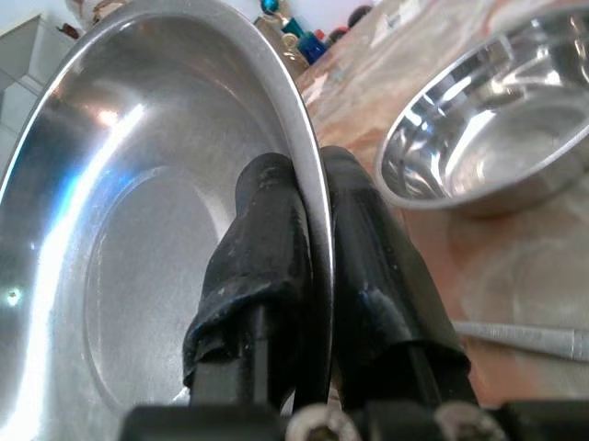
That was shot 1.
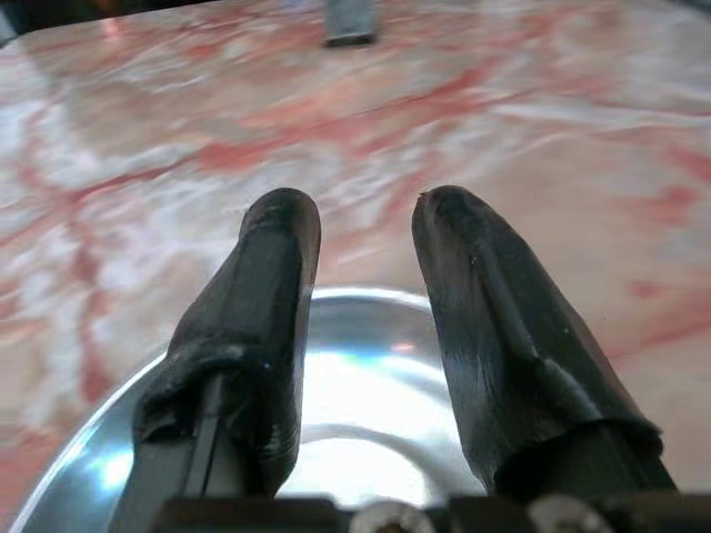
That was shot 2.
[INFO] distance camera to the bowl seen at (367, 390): 17.6 cm
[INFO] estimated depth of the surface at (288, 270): 6.7 cm
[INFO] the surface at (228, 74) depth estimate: 48.0 cm
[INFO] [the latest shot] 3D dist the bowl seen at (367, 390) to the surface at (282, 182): 17.3 cm
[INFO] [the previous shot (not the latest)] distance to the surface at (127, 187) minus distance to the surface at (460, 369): 10.3 cm
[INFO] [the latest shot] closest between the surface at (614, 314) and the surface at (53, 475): the surface at (53, 475)
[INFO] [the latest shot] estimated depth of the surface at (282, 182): 30.4 cm
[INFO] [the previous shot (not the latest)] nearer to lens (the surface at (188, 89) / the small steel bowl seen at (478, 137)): the surface at (188, 89)
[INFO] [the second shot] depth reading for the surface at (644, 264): 21.3 cm
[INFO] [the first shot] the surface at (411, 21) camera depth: 55.6 cm
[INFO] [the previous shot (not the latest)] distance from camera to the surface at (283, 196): 6.8 cm
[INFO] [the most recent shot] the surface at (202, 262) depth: 25.4 cm
